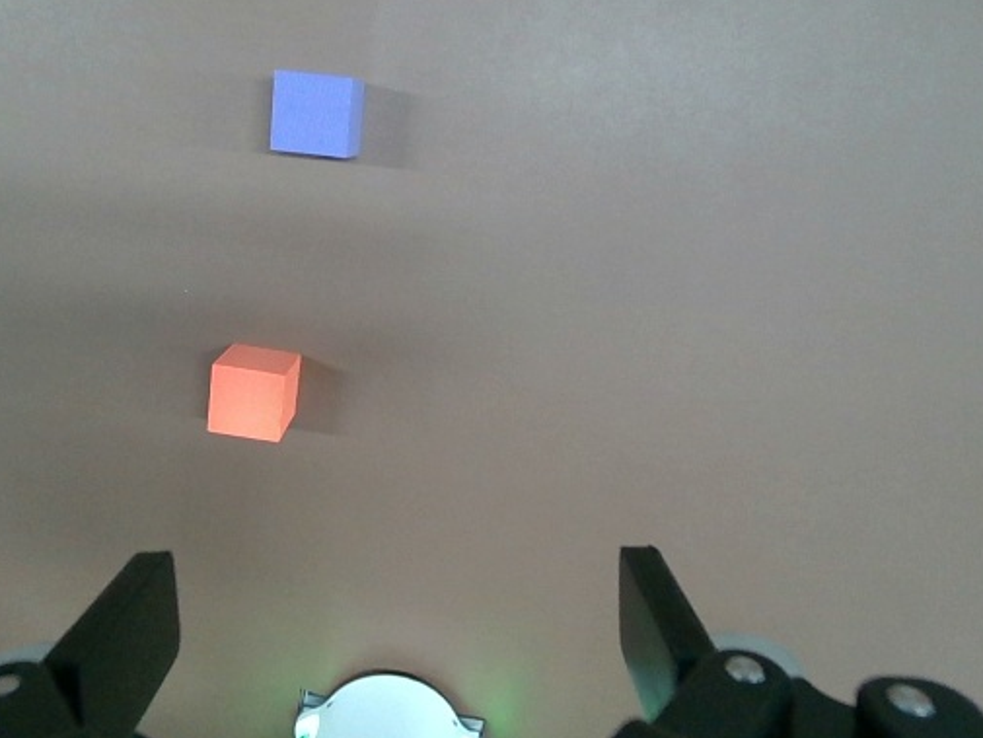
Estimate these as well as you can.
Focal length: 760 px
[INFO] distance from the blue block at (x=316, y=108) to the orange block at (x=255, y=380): 8.9 inches
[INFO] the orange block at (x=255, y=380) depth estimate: 24.5 inches
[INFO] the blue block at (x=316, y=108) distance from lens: 22.2 inches
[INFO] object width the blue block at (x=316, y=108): 2.6 inches
